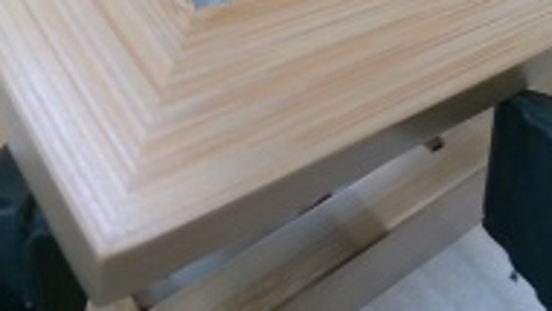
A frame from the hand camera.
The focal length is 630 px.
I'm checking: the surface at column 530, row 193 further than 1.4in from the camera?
yes
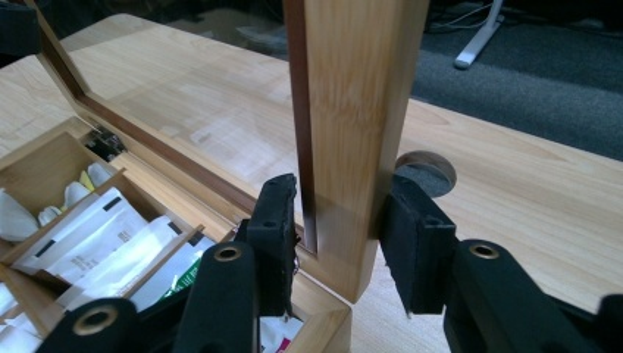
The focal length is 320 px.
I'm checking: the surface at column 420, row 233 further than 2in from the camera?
yes
